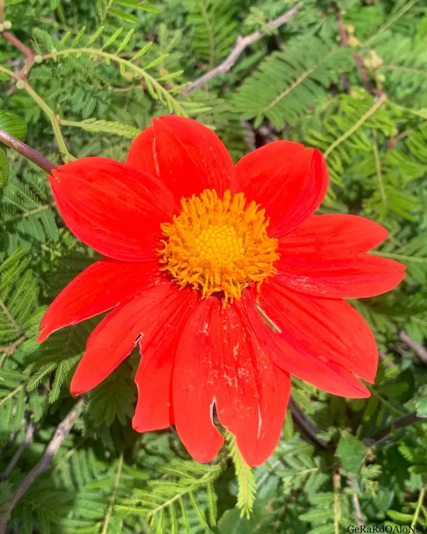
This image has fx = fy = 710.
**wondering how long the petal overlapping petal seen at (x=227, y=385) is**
~33 mm

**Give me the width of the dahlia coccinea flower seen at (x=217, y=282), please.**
~76 mm

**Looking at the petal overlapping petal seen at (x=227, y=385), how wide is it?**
~23 mm

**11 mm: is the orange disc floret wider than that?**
Yes

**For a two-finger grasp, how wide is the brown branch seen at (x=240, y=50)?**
~4 mm

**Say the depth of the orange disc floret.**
~147 mm

